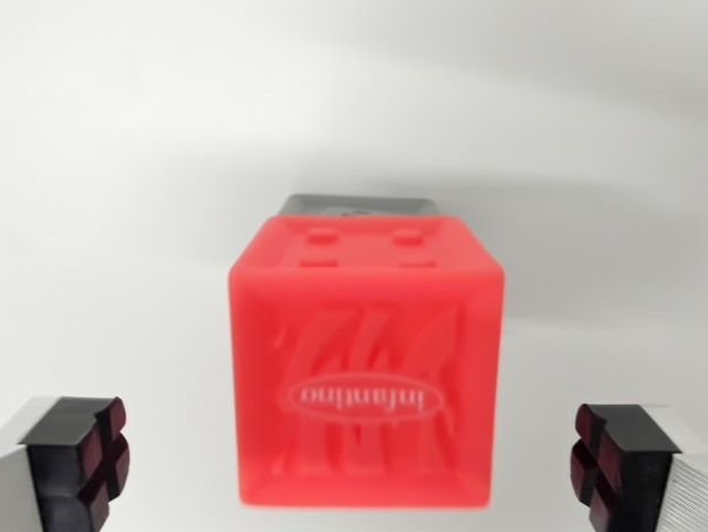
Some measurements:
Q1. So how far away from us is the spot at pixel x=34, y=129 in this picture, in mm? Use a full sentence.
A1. In camera coordinates, the spot at pixel x=34, y=129 has a depth of 208 millimeters.

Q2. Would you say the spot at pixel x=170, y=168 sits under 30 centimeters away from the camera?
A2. Yep.

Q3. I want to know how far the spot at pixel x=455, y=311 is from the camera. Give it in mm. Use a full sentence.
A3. The spot at pixel x=455, y=311 sits 112 millimeters from the camera.

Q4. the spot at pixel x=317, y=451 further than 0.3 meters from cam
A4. Nope.

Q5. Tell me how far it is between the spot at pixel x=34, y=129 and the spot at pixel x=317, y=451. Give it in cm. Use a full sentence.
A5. A string stretched from the spot at pixel x=34, y=129 to the spot at pixel x=317, y=451 would measure 16.5 centimeters.

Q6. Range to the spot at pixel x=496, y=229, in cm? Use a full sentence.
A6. The z-distance from the camera to the spot at pixel x=496, y=229 is 21.3 centimeters.

